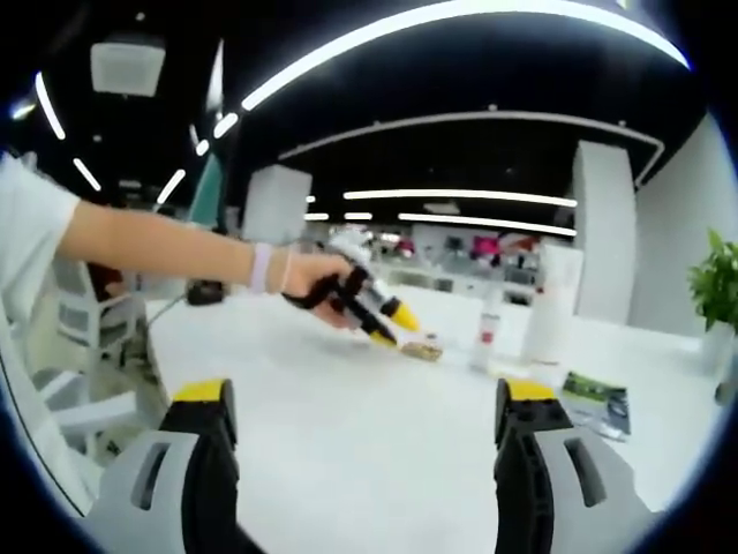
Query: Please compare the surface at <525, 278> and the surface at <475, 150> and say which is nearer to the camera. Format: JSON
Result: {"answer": "surface at <475, 150>"}
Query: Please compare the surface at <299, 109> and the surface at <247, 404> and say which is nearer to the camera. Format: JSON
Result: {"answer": "surface at <247, 404>"}
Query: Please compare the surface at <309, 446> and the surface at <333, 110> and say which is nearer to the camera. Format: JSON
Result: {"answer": "surface at <309, 446>"}
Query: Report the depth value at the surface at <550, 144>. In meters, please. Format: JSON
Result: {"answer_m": 2.24}
